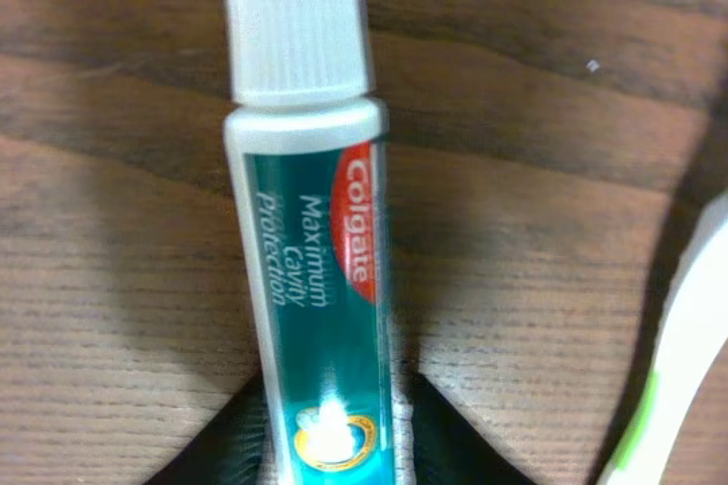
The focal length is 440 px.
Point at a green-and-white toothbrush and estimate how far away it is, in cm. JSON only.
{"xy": [712, 290], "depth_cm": 8.0}
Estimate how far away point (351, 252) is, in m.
0.066
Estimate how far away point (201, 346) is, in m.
0.091
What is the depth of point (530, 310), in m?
0.090
